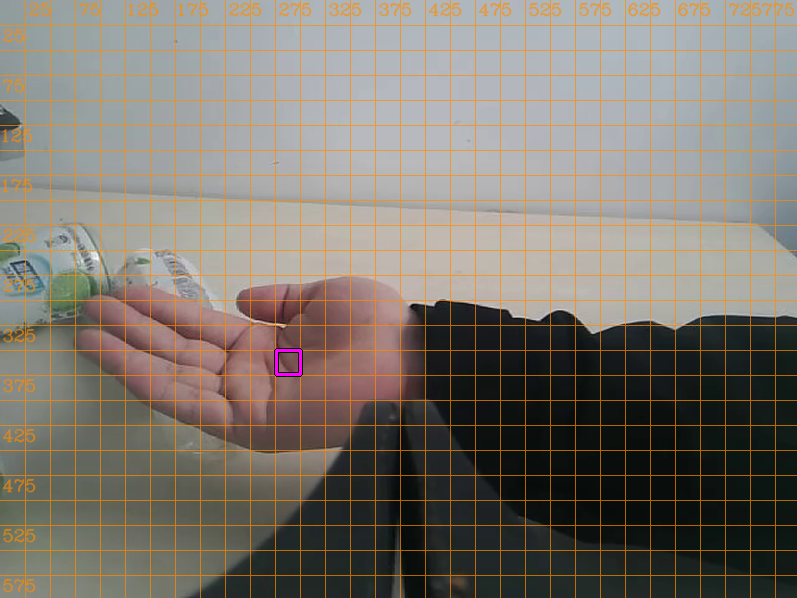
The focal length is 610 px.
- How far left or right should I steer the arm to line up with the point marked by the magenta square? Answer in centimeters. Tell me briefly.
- From here, 4.6 cm to the left.
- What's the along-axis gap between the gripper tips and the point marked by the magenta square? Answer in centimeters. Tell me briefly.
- It's 13.9 cm.
